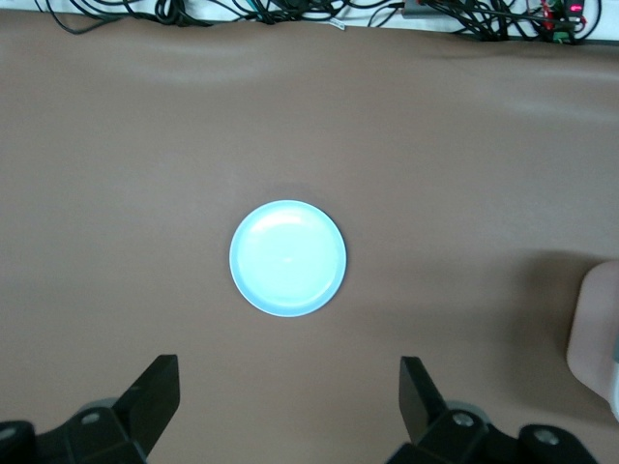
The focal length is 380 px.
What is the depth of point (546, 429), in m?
0.10
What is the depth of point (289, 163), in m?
0.61
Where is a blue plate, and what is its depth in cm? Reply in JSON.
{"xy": [287, 257], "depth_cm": 60.9}
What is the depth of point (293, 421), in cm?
61.5
